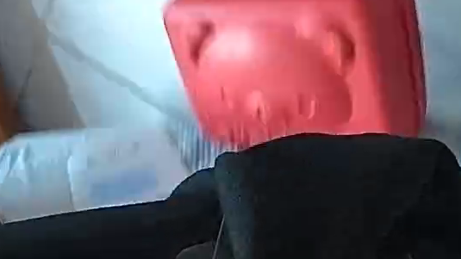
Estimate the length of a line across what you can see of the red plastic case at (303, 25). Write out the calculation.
Actual size ≈ 28.9 cm
Edge pixels: (168, 34), (416, 18)
Size in the image = √((416 - 168)² + (34 - 18)²) = 249 px
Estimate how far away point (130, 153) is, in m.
0.737
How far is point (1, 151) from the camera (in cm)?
82.4
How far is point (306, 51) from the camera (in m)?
0.543
